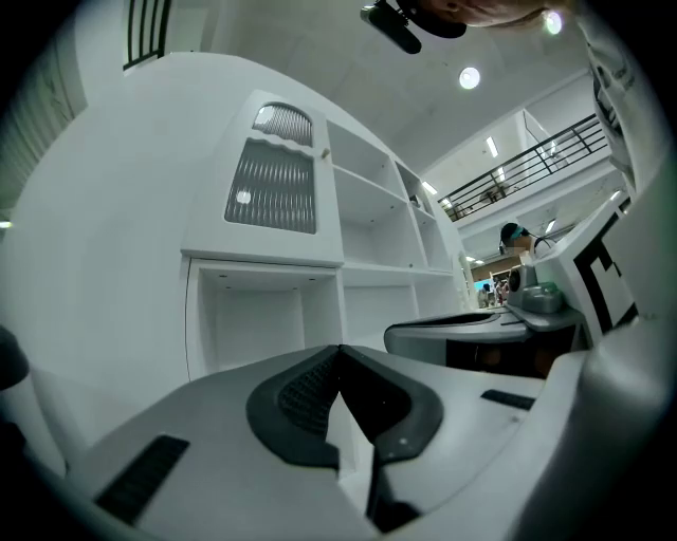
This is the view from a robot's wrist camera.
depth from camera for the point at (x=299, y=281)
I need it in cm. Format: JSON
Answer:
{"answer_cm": 38.7}
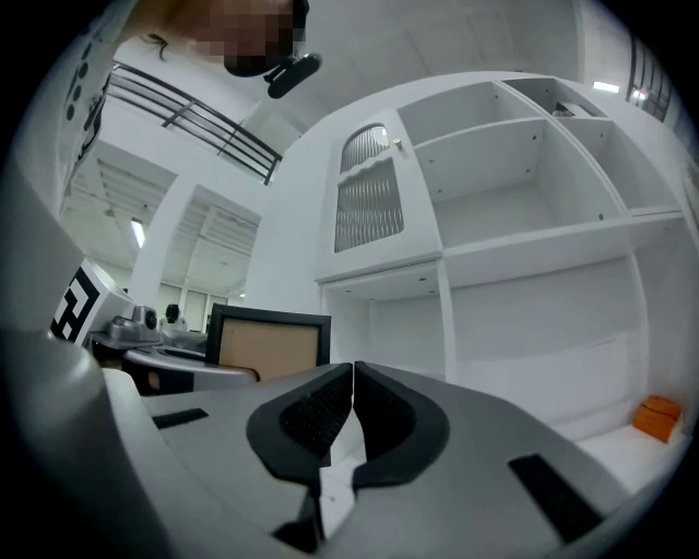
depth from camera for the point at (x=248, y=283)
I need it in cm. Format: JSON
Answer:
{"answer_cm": 150.0}
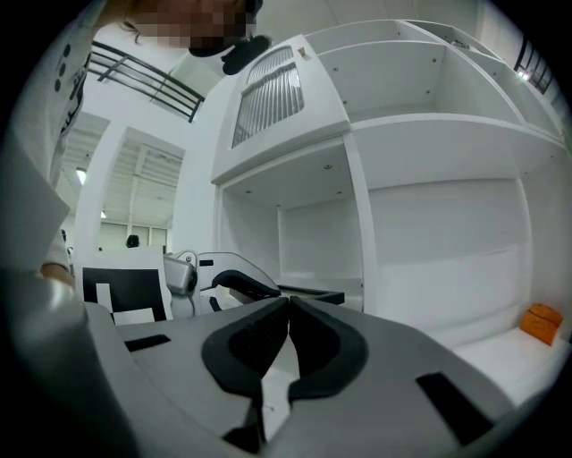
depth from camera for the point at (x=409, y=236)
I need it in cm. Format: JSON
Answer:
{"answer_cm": 29.5}
